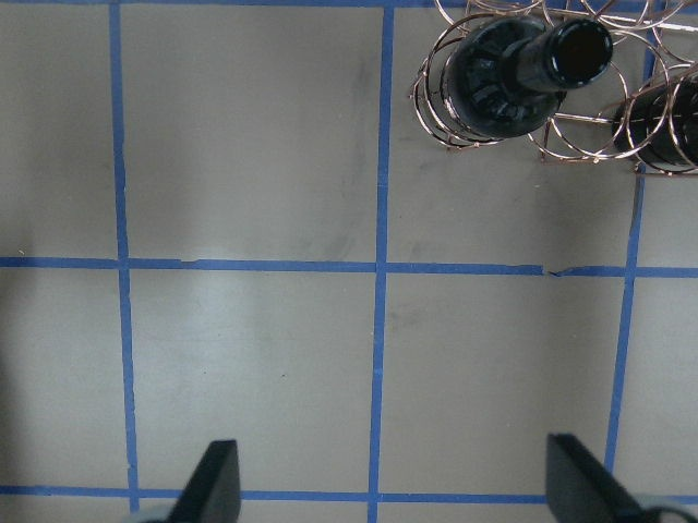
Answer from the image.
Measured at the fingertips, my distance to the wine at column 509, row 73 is twenty centimetres.
